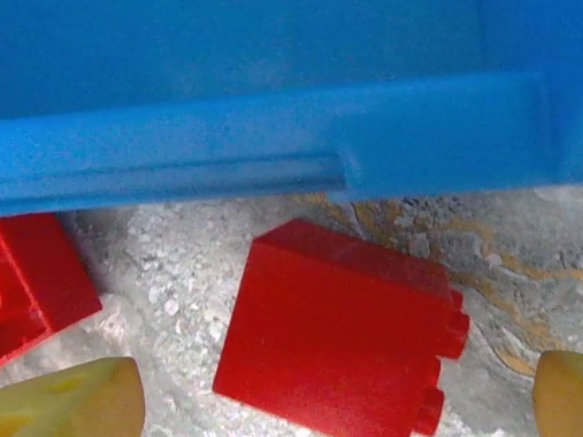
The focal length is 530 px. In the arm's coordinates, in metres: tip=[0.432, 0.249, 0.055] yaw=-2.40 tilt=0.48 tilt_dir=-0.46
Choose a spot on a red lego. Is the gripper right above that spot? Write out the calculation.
Red lego: at (341, 326)
Spot straight below the gripper: (342, 375)
Gap right in the image ≈ 0.000 m
Gap up in the image ≈ 0.009 m
Image right, in the arm's axes = (cos(yaw), sin(yaw)) = (cos(-2.40), sin(-2.40)) = (-0.737, -0.675)
Image up, in the arm's axes = (-sin(yaw), cos(yaw)) = (0.675, -0.737)
Move = gap right × image right + gap up × image up = 0.000 × (-0.737, -0.675) + 0.009 × (0.675, -0.737) = (0.006, -0.007) m
Goal = tip + move = (0.432, 0.249) + (0.006, -0.007) = (0.438, 0.242) m
Distance to move = √(0.006² + (-0.007)²) = 0.009 m
Lined up (within 0.02 m)? 0.009 < 0.02, so yes
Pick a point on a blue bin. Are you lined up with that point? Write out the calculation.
Blue bin: at (133, 30)
Spot straight below the gripper: (342, 375)
Gap right in the image ≈ -0.054 m
Gap up in the image ≈ 0.074 m
Image right, in the arm's axes = (cos(yaw), sin(yaw)) = (cos(-2.40), sin(-2.40)) = (-0.737, -0.675)
Image up, in the arm's axes = (-sin(yaw), cos(yaw)) = (0.675, -0.737)
Move = gap right × image right + gap up × image up = -0.054 × (-0.737, -0.675) + 0.074 × (0.675, -0.737) = (0.090, -0.018) m
Goal = tip + move = (0.432, 0.249) + (0.090, -0.018) = (0.522, 0.231) m
Distance to move = √(0.090² + (-0.018)²) = 0.092 m
Lined up (within 0.02 m)? 0.092 ≥ 0.02, so no
